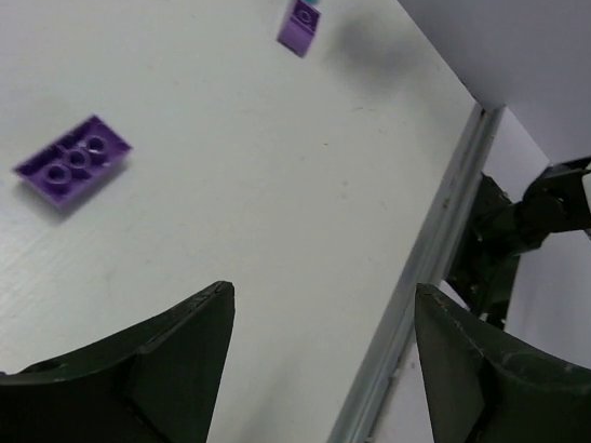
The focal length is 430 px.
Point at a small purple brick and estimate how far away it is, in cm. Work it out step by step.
Position in the image: (70, 165)
Edges: (36, 189), (116, 134)
Size in the image = sqrt((116 - 36)^2 + (189 - 134)^2) = 97 px
True size: about 6.2 cm
Distance from the camera = focal length * true size / size in the image = 430 * 6.2 / 97 = 27.5 cm
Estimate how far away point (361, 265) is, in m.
0.42
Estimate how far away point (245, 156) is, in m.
0.37
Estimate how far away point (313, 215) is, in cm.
40.0
